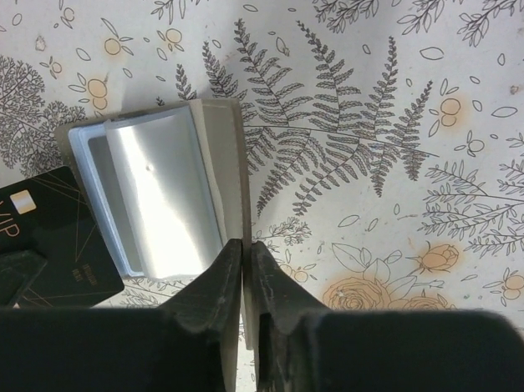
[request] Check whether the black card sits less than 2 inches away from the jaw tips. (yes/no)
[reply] no
